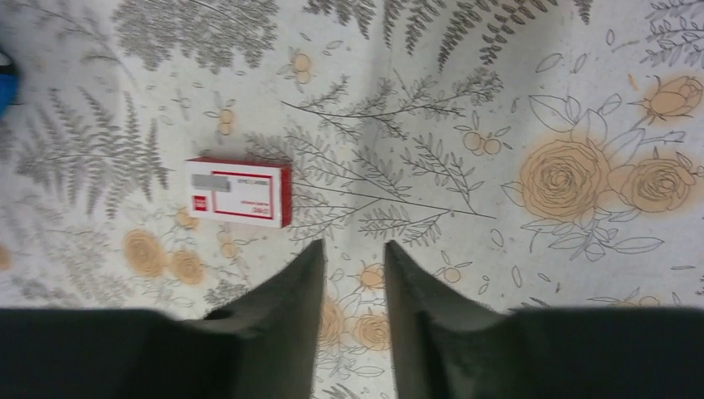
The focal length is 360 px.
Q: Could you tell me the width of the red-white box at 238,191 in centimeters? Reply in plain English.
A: That'd be about 3.8 centimeters.
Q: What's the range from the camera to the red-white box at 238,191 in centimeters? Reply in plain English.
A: About 22.0 centimeters.
